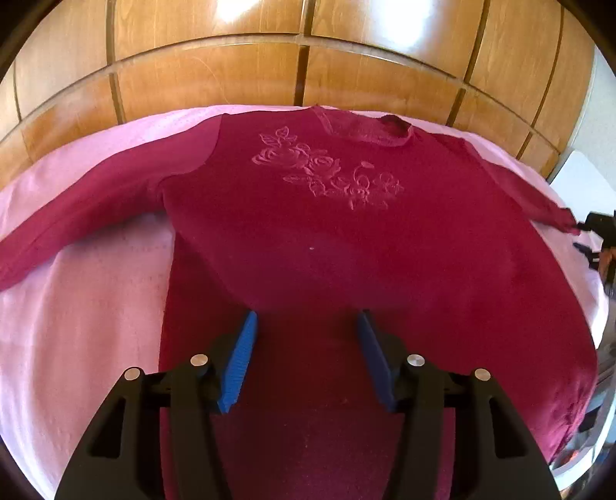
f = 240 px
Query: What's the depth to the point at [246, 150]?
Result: Approx. 7.9 in
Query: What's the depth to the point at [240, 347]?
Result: Approx. 3.5 in
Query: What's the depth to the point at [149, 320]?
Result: Approx. 4.9 in
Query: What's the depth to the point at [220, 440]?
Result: Approx. 3.5 in
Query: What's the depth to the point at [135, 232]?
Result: Approx. 6.4 in
